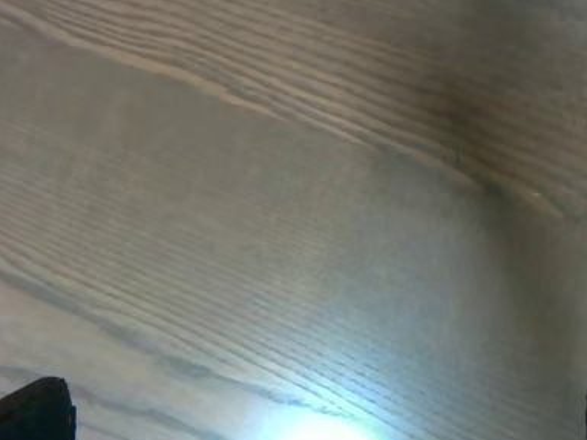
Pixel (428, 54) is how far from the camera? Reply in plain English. Along the camera's viewing axis, pixel (428, 54) is 14.4in out.
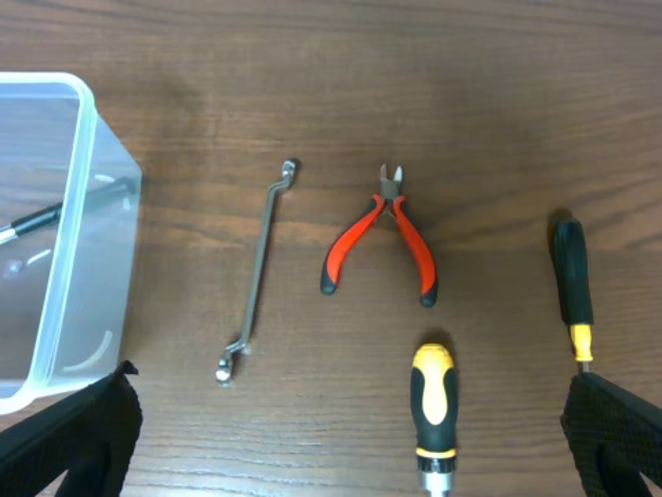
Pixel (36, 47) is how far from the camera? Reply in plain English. Along the camera's viewing axis, pixel (36, 47) is 15.3in out.
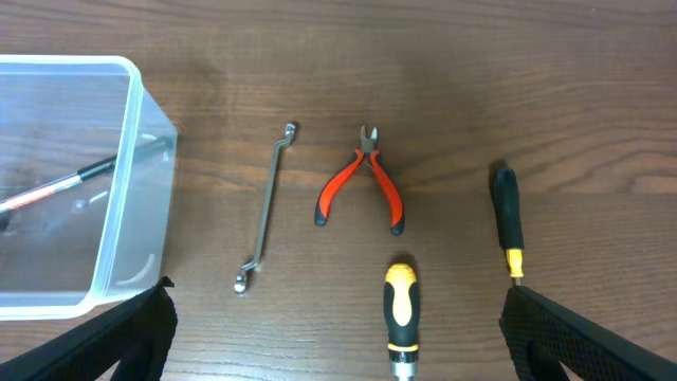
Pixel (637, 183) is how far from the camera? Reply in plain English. Along the camera's viewing axis, pixel (637, 183) is 13.0in out.
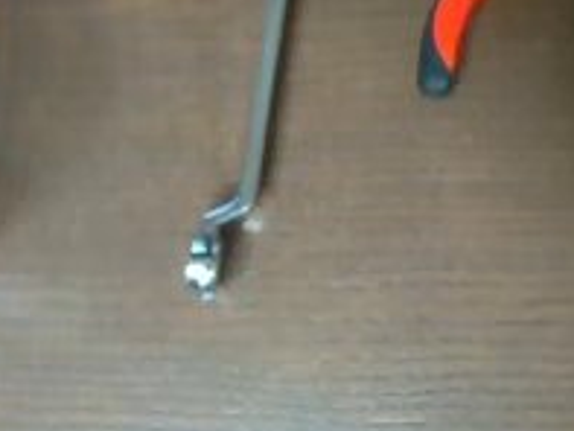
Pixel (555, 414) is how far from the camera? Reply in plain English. Along the camera's viewing axis, pixel (555, 414) is 10.7in out.
